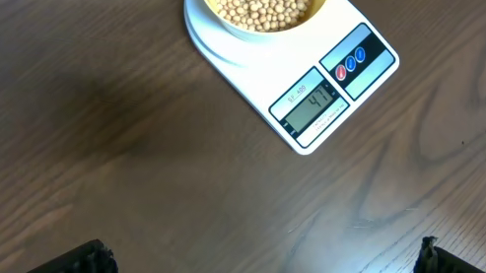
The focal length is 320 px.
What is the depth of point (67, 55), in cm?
34.0
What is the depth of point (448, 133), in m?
0.350
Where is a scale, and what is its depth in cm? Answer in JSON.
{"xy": [307, 77], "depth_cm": 32.7}
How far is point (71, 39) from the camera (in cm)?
34.2
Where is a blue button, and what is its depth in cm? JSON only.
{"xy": [359, 53], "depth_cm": 33.6}
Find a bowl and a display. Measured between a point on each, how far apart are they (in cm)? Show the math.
Bowl: pixel (256, 36), depth ≈ 27.8 cm
Display: pixel (317, 101), depth ≈ 32.7 cm
Gap across the image ≈ 7.8 cm
Depth gap = 32.7 − 27.8 = 4.9 cm
Distance = √(gap across the image² + depth gap²) = √(7.8² + 4.9²) = 9.2 cm
